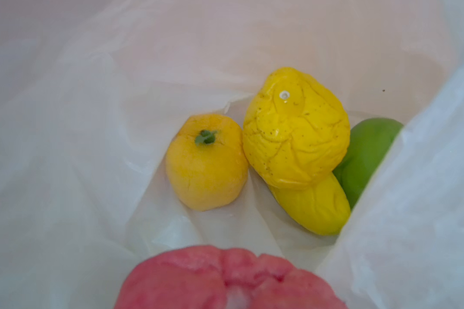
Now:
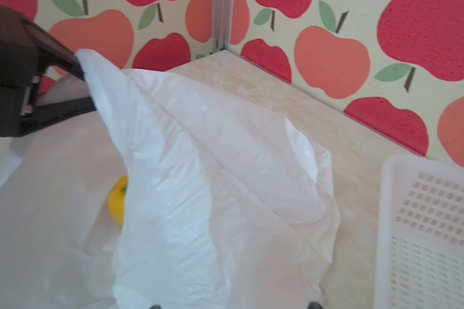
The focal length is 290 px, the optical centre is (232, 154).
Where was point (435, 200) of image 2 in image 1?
out of view
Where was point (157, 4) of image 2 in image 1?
out of view
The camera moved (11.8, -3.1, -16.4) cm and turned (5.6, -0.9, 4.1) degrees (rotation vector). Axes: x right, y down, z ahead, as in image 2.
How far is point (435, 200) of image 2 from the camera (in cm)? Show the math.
Same point in image 1: out of view, so can't triangulate
Depth ≈ 39.7 cm
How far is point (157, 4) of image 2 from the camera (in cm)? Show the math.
Same point in image 1: out of view, so can't triangulate
Depth ≈ 67.7 cm
